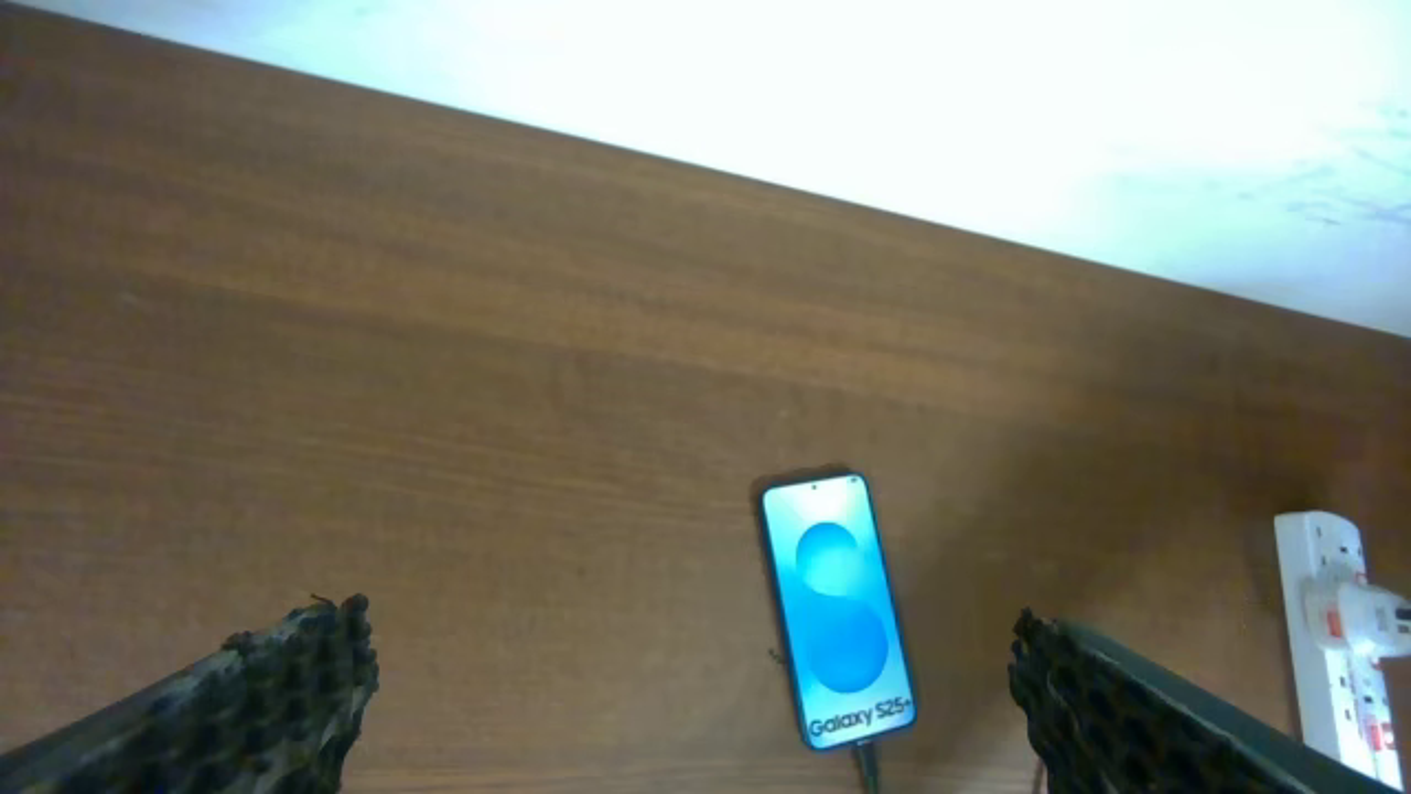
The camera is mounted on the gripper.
1. Need the phone's length. (Unit: m)
0.16 m
